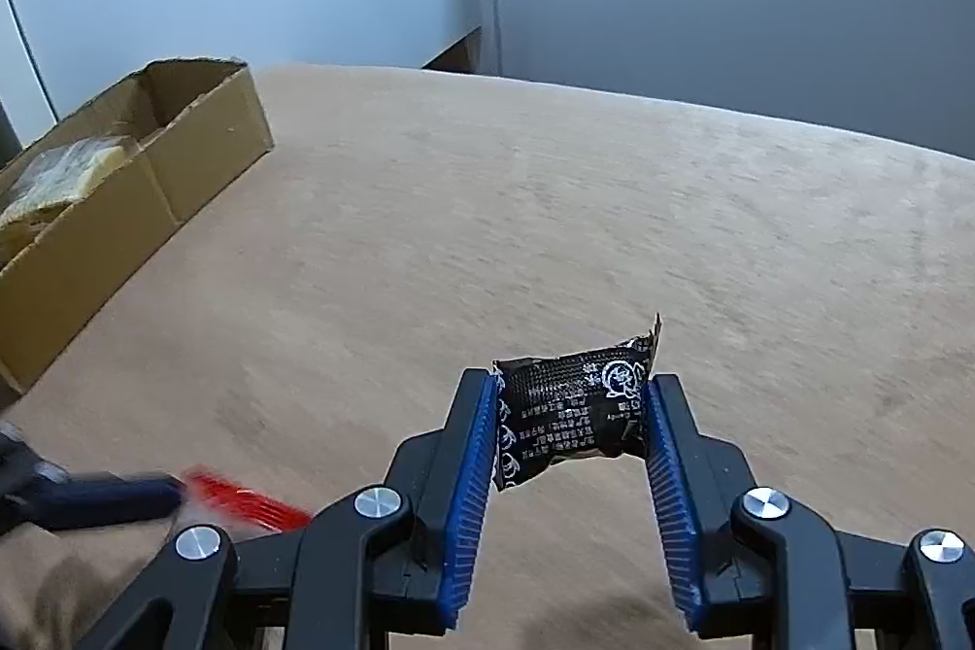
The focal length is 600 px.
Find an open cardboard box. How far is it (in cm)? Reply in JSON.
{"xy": [102, 195], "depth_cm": 25.2}
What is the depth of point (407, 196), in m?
0.315
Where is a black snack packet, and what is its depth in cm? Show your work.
Position in the image: (574, 416)
Opposite edges: (565, 355), (591, 456)
Size in pixels = sqrt((591 - 565)^2 + (456 - 355)^2) = 104 px
Actual size: about 2.2 cm
Distance from the camera = focal length * actual size / size in pixels = 600 * 2.2 / 104 = 12.7 cm
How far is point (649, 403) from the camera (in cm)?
11.2
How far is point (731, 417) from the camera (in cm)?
19.8
